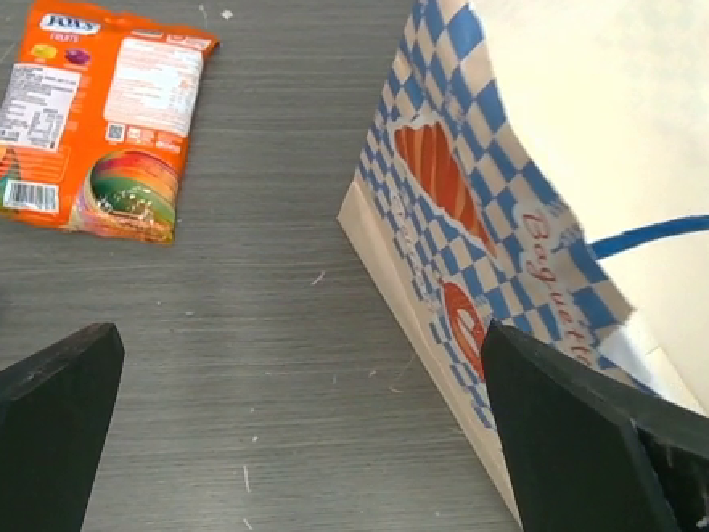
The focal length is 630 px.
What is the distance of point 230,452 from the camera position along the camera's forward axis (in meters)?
0.39

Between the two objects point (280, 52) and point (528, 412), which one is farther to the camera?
point (280, 52)

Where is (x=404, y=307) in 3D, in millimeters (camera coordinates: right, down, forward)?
(29, 25, 377)

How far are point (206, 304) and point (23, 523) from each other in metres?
0.32

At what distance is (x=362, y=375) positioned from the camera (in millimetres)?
417

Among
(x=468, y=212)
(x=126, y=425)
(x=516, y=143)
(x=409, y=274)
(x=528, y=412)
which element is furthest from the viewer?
(x=126, y=425)

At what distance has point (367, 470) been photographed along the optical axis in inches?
15.92

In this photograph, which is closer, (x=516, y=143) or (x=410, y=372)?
(x=516, y=143)

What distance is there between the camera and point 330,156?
44.8 centimetres

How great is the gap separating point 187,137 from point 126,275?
0.10 meters

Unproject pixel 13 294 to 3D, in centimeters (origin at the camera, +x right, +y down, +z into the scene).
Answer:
(-22.2, 1.9, 39.5)

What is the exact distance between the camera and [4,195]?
39.4 cm

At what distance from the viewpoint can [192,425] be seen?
0.39 meters

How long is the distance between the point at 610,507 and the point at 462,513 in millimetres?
341

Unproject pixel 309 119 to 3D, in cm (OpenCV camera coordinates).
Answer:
(-3.3, -10.5, 45.2)

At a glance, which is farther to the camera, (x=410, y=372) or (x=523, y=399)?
(x=410, y=372)

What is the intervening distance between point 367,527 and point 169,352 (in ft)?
0.55

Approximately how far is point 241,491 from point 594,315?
0.29 m

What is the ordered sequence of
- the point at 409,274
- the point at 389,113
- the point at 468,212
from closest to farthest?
the point at 468,212 < the point at 389,113 < the point at 409,274

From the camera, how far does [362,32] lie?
0.47 metres

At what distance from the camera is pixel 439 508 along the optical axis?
1.331 feet

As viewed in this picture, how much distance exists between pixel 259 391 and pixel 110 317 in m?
0.11

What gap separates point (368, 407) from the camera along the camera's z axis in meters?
0.41
